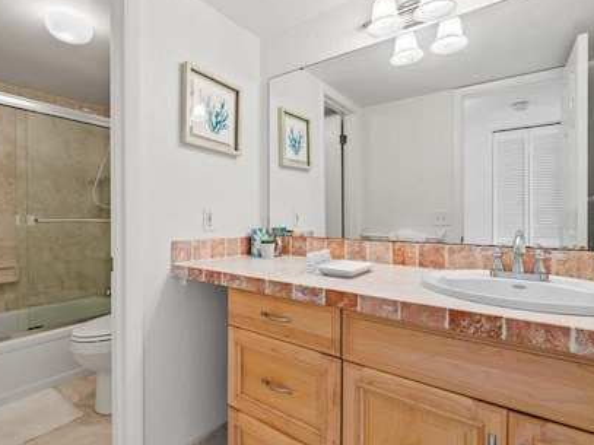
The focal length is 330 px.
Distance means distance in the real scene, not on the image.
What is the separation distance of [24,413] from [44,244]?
1478 mm

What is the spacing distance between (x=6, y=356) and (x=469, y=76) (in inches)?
108

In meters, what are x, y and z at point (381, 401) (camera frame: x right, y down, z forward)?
(0.21, 0.48, 0.93)

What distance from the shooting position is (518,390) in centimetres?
77

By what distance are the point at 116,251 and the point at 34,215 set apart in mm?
2053

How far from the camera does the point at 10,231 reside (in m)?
2.45

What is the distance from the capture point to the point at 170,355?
1.40 metres

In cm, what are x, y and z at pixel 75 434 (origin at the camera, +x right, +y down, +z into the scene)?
(-115, 108, 158)

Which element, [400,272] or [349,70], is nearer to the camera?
[400,272]

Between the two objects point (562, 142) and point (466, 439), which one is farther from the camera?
point (562, 142)

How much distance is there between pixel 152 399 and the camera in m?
1.31

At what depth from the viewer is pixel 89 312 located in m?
2.76

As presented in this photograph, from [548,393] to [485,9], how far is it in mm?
1326

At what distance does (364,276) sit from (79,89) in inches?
114

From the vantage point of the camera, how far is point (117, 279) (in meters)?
1.22

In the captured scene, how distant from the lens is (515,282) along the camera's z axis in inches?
44.3

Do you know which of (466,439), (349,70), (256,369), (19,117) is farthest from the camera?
(19,117)

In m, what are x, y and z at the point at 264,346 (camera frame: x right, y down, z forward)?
(-0.12, 0.43, 1.14)

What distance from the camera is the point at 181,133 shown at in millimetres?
1414

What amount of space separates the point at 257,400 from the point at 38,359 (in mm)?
1679

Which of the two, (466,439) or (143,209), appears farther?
(143,209)

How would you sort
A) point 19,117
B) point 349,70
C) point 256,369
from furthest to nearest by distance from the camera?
point 19,117, point 349,70, point 256,369

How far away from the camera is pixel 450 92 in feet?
4.71
